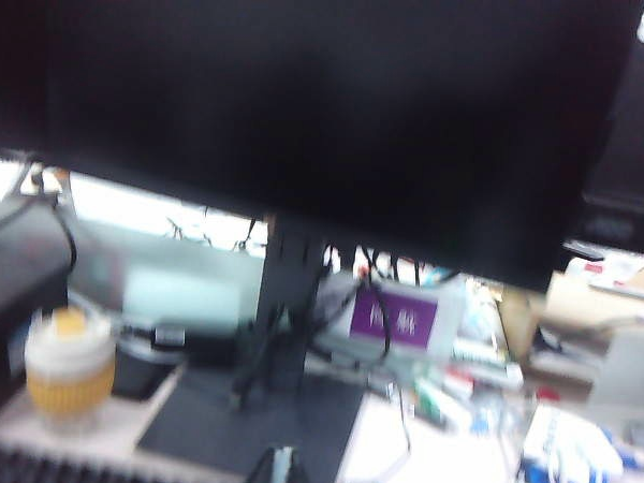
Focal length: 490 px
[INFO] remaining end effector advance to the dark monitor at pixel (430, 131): 36 centimeters
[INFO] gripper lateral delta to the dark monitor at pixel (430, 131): 9 centimeters right
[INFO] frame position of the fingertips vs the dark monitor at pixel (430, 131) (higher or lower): lower
